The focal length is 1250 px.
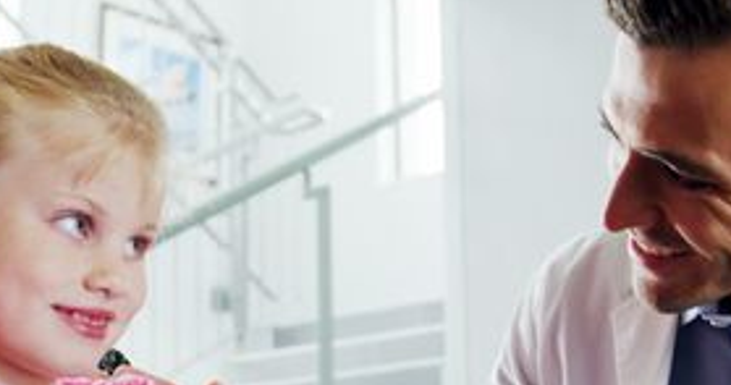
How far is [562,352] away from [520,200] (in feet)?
5.91

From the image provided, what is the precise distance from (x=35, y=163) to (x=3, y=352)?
0.14 meters

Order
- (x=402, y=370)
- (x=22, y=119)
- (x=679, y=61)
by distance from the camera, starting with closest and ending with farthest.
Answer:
(x=22, y=119) → (x=679, y=61) → (x=402, y=370)

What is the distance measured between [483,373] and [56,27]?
3.82 meters

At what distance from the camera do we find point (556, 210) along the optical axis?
3.07 m

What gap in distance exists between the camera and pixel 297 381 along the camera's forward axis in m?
4.96

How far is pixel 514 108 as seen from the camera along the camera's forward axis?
3.20m

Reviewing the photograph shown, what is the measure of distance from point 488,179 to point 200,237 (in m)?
3.14

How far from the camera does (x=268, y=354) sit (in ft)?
17.7

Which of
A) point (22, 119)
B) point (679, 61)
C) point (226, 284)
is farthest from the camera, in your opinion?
point (226, 284)

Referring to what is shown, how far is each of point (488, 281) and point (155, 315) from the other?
2920mm

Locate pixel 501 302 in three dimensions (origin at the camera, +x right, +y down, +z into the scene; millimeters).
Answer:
(343, 278, 3151)

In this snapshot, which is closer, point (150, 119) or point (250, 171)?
point (150, 119)

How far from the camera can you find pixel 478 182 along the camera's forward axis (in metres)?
3.25

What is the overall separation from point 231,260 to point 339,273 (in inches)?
39.8

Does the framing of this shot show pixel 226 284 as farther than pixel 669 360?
Yes

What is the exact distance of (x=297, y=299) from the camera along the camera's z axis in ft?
21.5

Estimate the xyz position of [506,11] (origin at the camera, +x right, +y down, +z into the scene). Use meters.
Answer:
(0.36, -0.46, 3.26)

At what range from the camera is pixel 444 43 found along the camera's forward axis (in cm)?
340

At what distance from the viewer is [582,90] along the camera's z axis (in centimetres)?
306

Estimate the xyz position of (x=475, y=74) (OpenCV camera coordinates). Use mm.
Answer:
(286, -305, 3302)

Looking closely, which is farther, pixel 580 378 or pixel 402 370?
pixel 402 370

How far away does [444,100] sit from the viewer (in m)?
3.41
